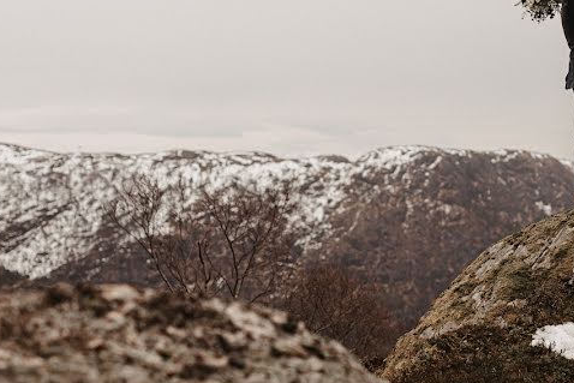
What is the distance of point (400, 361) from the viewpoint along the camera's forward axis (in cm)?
1122

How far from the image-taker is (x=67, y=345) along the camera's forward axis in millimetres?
3081

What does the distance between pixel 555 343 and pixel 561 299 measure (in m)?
1.53

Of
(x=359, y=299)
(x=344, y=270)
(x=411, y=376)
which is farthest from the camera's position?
(x=344, y=270)

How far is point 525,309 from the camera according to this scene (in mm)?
11362

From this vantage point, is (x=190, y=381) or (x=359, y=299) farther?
(x=359, y=299)

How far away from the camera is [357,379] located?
11.8 feet

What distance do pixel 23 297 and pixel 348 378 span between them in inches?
75.3

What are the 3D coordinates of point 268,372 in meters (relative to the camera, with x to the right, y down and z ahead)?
(-0.10, 1.04, 3.33)

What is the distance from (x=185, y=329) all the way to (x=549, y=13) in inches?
409

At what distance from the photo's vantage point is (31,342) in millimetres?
3041

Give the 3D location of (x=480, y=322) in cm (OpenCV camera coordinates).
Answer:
(400, 270, 1145)

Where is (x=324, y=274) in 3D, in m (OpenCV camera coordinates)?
(3.76, 7.96, 54.91)

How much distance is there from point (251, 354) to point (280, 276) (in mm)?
62257

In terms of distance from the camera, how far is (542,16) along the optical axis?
36.0 ft

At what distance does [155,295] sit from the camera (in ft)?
11.8

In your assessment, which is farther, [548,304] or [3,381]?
[548,304]

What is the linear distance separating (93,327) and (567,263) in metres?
10.9

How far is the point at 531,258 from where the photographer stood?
12652 millimetres

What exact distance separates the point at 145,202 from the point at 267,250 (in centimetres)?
1403

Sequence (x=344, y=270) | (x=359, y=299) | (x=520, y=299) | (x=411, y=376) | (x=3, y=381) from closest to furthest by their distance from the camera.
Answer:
(x=3, y=381) → (x=411, y=376) → (x=520, y=299) → (x=359, y=299) → (x=344, y=270)

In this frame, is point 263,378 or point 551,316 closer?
point 263,378

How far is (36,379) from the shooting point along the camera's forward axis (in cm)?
284
